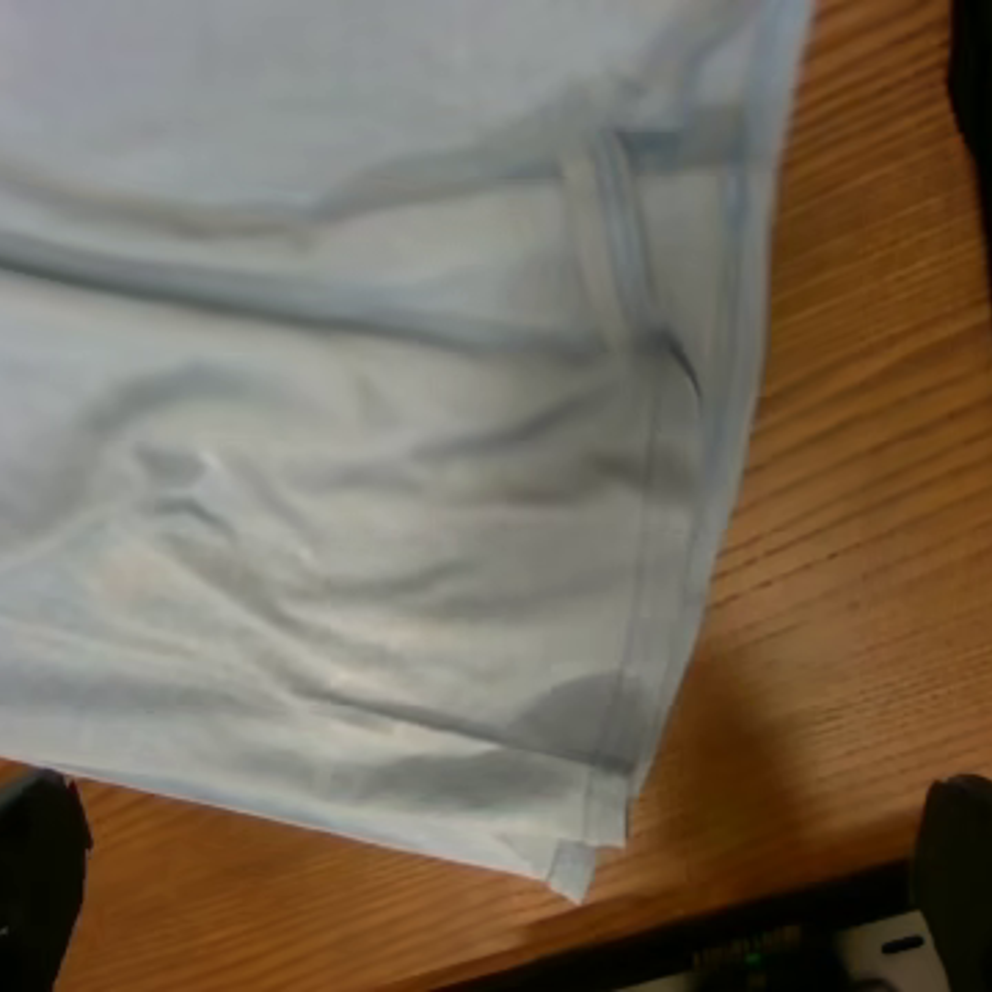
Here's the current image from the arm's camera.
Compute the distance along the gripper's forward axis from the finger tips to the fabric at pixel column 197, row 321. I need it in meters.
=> 0.22 m
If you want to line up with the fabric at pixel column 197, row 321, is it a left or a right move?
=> Left
